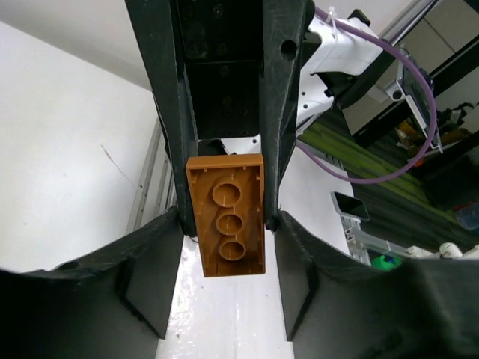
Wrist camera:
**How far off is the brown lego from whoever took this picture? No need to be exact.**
13 cm

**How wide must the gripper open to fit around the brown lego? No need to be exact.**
3 cm

